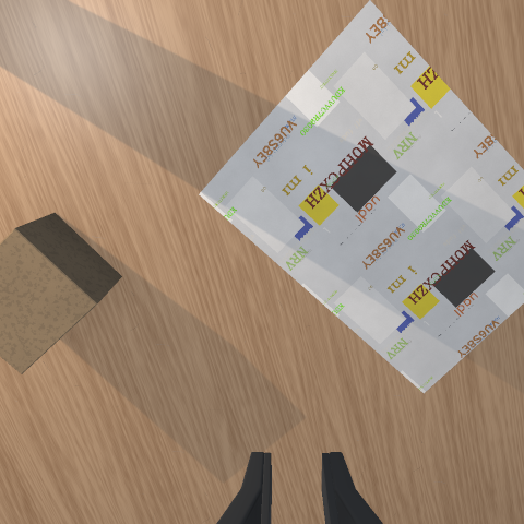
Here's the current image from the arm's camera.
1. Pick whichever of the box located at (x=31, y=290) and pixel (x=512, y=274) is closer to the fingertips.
the box
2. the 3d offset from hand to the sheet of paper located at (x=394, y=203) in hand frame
9.6 centimeters right, 4.5 centimeters up, 29.0 centimeters forward
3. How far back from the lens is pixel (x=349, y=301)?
43.7 centimeters
